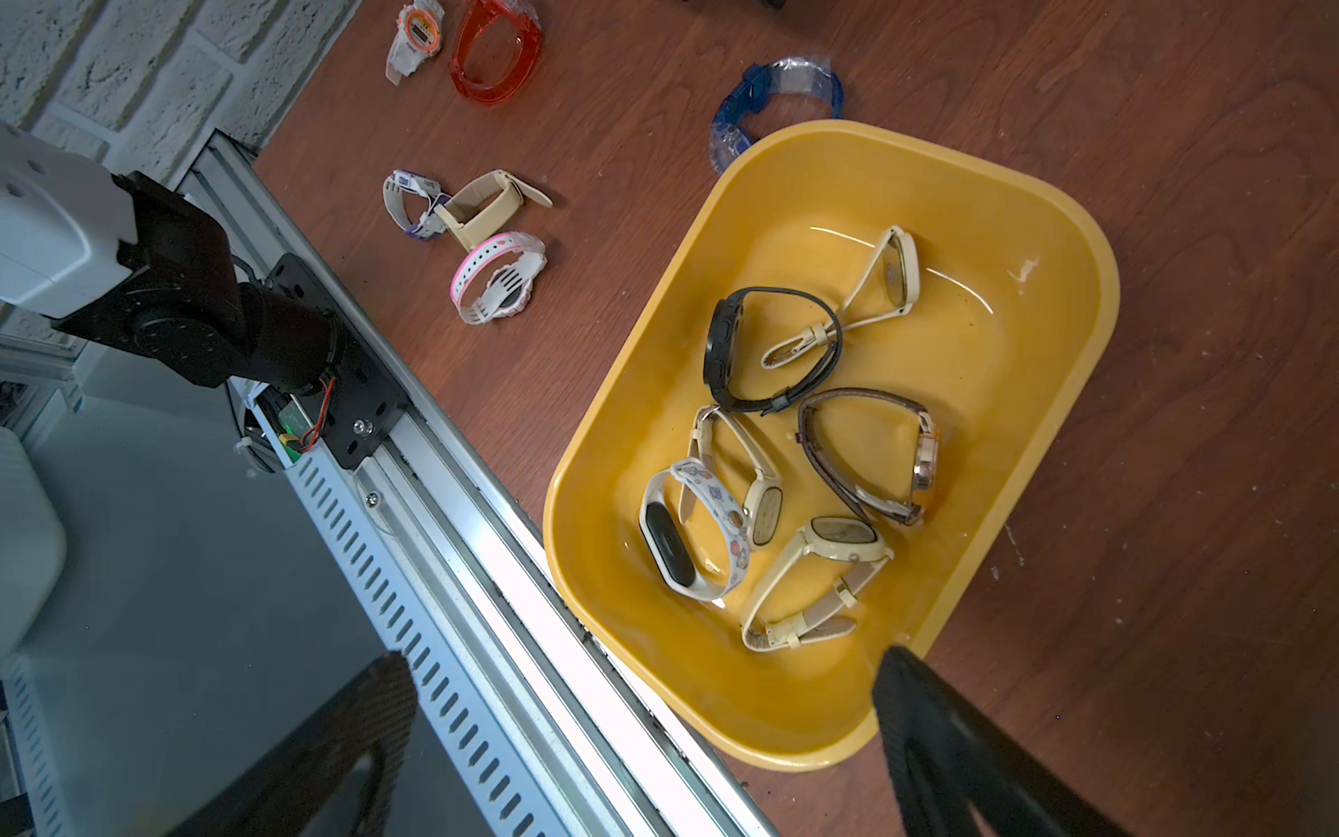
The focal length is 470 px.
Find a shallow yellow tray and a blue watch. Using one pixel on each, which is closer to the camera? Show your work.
Shallow yellow tray: pixel (992, 353), depth ≈ 23.1 cm
Blue watch: pixel (802, 77), depth ≈ 28.1 cm
Depths: 23.1 < 28.1
Closer to the camera: shallow yellow tray
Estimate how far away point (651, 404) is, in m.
0.258
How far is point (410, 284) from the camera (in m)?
0.361
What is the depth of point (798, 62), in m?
0.277
